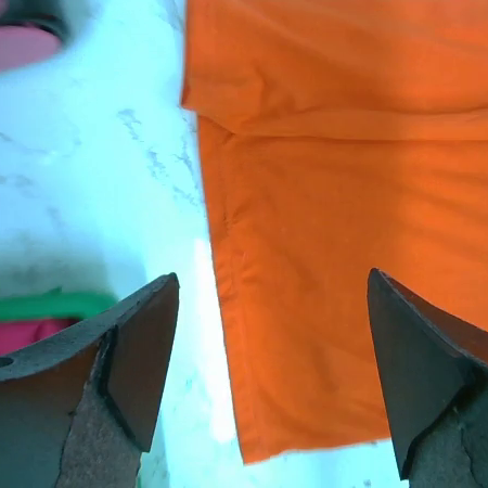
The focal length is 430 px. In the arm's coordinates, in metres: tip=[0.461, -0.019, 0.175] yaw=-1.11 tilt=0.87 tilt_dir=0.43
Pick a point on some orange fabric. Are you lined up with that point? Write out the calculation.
Orange fabric: at (420, 136)
Going straight down, the gripper lands at: (267, 253)
Offset right in the image ≈ 0.106 m
Offset up in the image ≈ 0.080 m
Image right, in the arm's axes = (cos(yaw), sin(yaw)) = (cos(-1.11), sin(-1.11)) = (0.445, -0.896)
Image up, in the arm's axes = (-sin(yaw), cos(yaw)) = (0.896, 0.445)
Move = offset right · image right + offset up · image up = 0.106 · (0.445, -0.896) + 0.080 · (0.896, 0.445) = (0.119, -0.059) m
New position = tip + move = (0.461, -0.019) + (0.119, -0.059) = (0.580, -0.078) m
Distance to move = √(0.119² + (-0.059)²) = 0.133 m
Lined up (within 0.02 m)? 0.133 ≥ 0.02, so no
